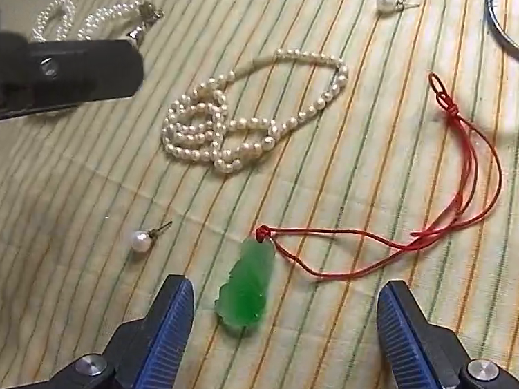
So how long's the green pendant? Answer in cm. Round it. Digits only.
3
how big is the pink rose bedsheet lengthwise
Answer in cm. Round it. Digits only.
can't see any pink rose bedsheet
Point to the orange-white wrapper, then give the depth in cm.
not in the image
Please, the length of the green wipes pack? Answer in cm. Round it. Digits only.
not in this picture
